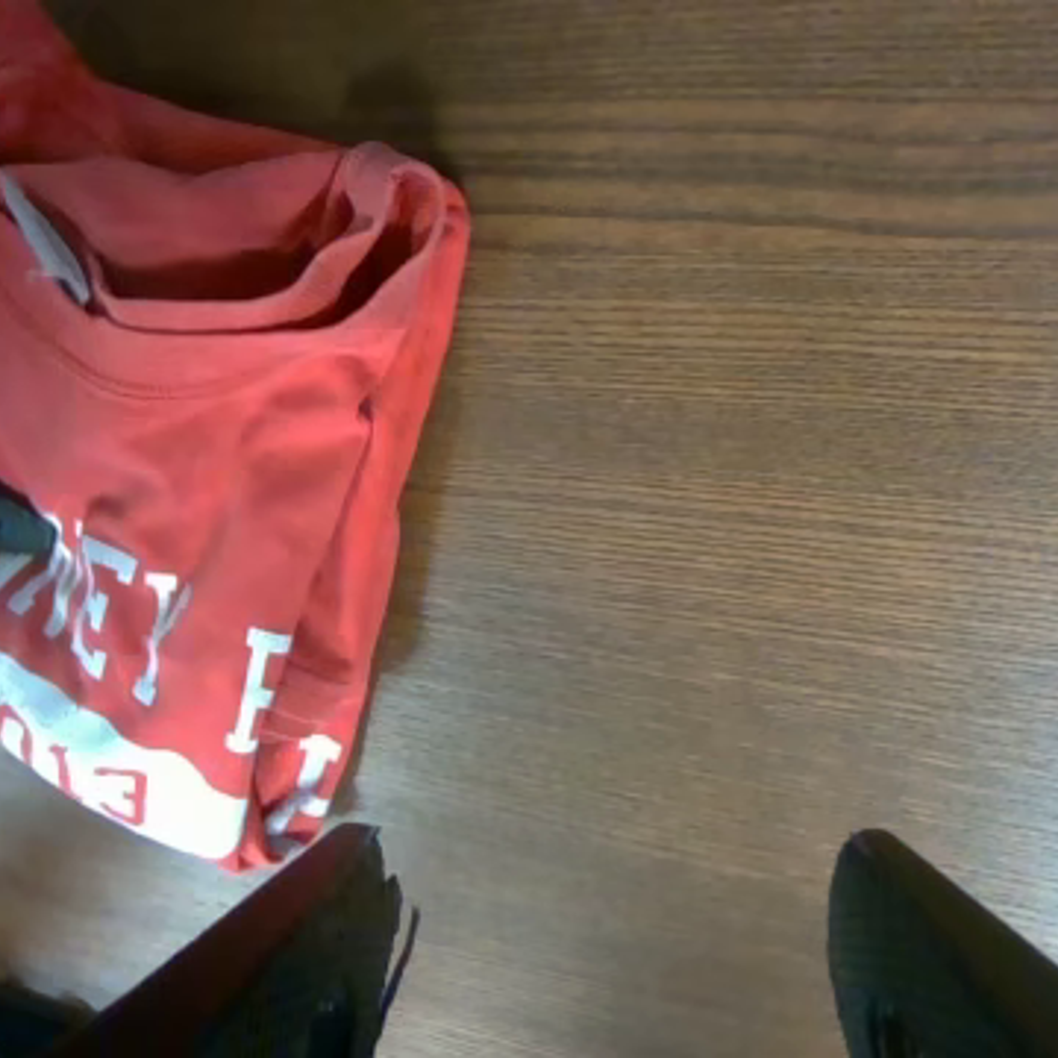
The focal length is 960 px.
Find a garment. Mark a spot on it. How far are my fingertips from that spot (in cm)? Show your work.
Where the fingertips would meet: pixel (607, 876), depth ≈ 9.5 cm
Garment: pixel (163, 274), depth ≈ 24.8 cm
Ahead = object depth − fingertip depth = 24.8 − 9.5 = 15.3 cm
Right of the fingertips ≈ -11.6 cm
Down from the fingertips ≈ -10.1 cm
Distance = √(ahead² + right² + down²) = √(15.3² + (-11.6)² + (-10.1)²) = 21.7 cm
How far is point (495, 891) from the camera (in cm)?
31.3
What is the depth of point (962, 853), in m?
0.255
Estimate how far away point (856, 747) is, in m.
0.258
